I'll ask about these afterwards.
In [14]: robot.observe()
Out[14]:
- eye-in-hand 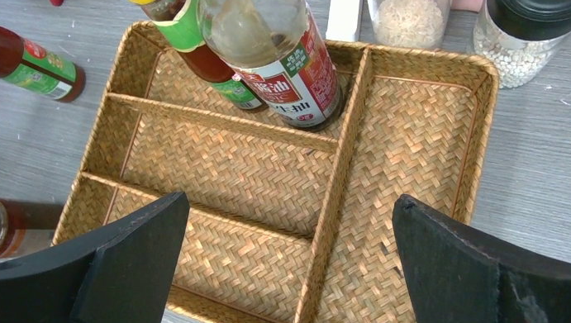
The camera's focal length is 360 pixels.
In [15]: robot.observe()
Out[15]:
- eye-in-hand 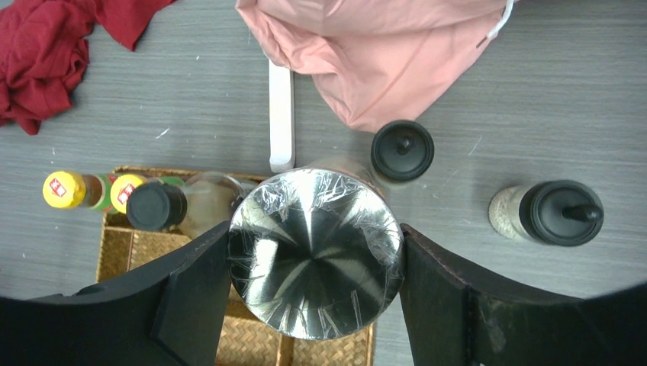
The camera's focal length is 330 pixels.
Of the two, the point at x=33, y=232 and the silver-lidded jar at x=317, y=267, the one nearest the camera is the silver-lidded jar at x=317, y=267.
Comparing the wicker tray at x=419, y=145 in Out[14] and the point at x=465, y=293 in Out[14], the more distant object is the wicker tray at x=419, y=145 in Out[14].
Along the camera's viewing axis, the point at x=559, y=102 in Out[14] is 0.294 meters out.
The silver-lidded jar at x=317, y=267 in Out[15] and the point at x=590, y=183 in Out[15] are 0.427 meters apart.
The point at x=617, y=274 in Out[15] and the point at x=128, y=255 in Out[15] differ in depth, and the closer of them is the point at x=617, y=274 in Out[15].
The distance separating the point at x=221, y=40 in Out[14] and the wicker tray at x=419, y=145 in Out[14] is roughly 0.207 meters.
